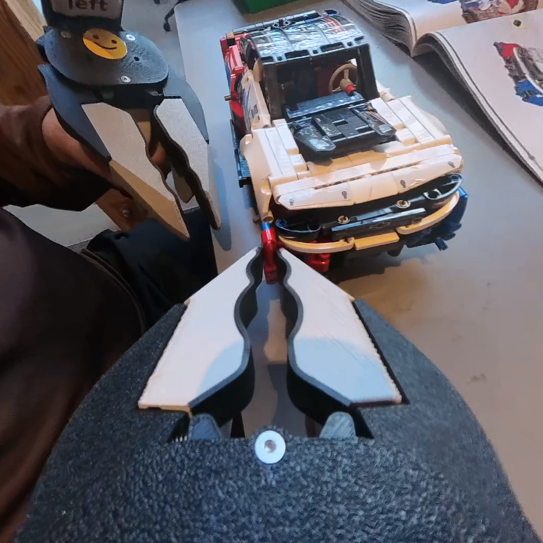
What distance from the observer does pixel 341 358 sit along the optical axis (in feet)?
0.244

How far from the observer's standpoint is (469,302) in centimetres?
16.9

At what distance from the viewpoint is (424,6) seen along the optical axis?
0.335 m

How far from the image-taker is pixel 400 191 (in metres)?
0.140

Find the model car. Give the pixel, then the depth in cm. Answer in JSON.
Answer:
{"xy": [339, 154], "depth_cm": 15.8}

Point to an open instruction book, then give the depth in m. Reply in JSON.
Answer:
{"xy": [468, 48], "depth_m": 0.281}

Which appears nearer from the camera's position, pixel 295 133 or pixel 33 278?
pixel 295 133

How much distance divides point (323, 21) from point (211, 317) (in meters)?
0.246

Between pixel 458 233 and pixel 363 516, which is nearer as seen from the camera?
pixel 363 516

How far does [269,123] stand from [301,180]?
61mm

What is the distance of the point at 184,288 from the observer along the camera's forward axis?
34.1 centimetres

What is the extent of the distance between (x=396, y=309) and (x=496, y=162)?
17.0 centimetres

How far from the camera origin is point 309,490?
4.5 cm

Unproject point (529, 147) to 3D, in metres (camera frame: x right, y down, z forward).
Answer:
(0.217, -0.104, 0.223)

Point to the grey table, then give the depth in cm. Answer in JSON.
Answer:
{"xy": [468, 338], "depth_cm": 15.8}

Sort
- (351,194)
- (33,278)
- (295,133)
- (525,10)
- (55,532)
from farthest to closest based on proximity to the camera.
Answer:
(525,10) > (33,278) > (295,133) > (351,194) > (55,532)

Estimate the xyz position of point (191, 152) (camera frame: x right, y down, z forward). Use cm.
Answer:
(-5.6, -8.4, 18.9)

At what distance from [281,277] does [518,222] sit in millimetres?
192

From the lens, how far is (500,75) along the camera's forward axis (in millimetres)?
267

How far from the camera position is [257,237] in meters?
0.225
